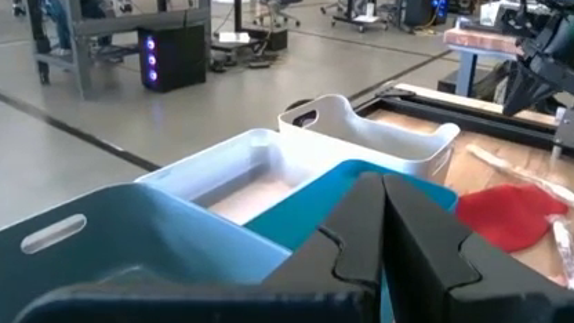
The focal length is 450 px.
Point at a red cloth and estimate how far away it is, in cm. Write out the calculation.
Location: (504, 210)
Edges: (484, 191), (543, 235)
Size in the image = √((543 − 484)² + (235 − 191)²) = 74 px
Physical size ≈ 7.8 cm
Distance from the camera = focal length × physical size / size in the image = 450 × 7.8 / 74 = 47.4 cm
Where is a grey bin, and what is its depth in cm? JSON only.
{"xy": [123, 236], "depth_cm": 38.3}
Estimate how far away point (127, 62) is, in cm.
411.5
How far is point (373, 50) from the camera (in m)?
5.102
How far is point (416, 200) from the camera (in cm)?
8.9
